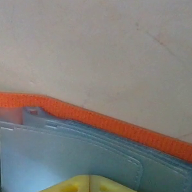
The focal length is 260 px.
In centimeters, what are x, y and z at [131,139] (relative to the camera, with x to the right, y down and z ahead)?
(1.2, 1.4, 8.5)

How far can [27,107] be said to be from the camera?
0.098 m

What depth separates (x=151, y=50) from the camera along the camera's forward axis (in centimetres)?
7.3

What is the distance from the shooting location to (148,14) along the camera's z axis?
70 mm

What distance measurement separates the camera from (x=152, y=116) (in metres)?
0.080

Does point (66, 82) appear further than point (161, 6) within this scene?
Yes

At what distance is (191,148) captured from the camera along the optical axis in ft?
0.250

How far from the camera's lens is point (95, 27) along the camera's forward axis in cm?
7.9

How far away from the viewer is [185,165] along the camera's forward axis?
0.076m

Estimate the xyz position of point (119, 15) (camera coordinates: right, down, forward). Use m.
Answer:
(0.007, -0.023, 0.074)

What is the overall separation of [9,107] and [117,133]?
44 mm

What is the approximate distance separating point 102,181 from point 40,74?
4.5cm

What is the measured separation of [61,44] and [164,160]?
0.050 m

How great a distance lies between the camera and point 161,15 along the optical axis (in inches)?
2.70

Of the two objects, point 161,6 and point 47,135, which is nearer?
point 161,6

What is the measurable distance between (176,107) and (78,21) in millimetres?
40

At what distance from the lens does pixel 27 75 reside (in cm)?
10.0

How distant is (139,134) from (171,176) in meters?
0.016

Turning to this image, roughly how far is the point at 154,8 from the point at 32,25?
0.147 feet

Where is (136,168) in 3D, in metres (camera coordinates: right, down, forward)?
(0.013, 0.024, 0.083)
